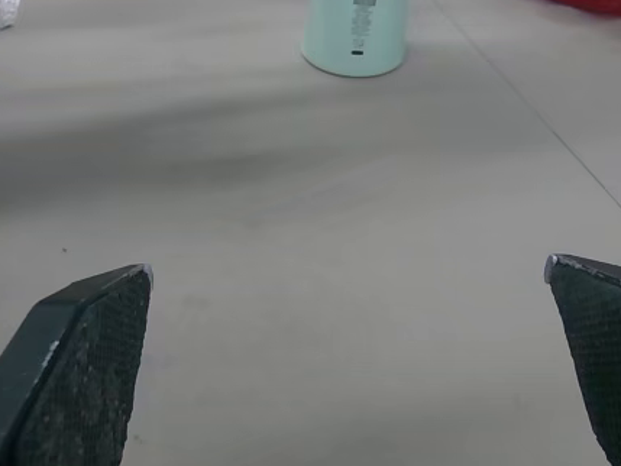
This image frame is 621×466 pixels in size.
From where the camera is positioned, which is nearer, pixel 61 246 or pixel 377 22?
pixel 61 246

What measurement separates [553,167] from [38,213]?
0.310 m

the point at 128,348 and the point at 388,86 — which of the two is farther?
the point at 388,86

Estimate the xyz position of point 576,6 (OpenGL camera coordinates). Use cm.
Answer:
(24.5, 20.8, -51.3)

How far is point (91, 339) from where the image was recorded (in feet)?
0.248

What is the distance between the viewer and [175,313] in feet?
0.871

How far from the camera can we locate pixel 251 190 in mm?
327

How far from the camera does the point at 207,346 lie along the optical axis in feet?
0.833

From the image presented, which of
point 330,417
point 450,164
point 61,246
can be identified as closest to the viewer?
point 330,417

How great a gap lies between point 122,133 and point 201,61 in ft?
0.333

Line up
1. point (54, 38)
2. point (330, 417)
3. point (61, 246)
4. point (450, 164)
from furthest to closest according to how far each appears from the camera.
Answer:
1. point (54, 38)
2. point (450, 164)
3. point (61, 246)
4. point (330, 417)

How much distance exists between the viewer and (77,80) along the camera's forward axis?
1.314 ft

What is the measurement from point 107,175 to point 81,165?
0.020m

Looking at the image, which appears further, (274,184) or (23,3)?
(23,3)

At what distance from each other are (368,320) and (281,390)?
54 millimetres

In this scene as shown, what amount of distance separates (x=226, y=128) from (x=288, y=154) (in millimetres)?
48

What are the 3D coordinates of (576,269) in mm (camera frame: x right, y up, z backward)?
(44, -6, -93)

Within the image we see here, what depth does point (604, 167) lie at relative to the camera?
14.22 inches

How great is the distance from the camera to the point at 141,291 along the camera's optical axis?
9.9cm

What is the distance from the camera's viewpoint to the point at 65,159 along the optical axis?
33.9cm

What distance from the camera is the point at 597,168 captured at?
1.180 ft

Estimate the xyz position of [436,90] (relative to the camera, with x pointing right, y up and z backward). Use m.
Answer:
(0.093, 0.105, -0.415)

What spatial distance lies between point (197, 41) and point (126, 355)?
40.1cm
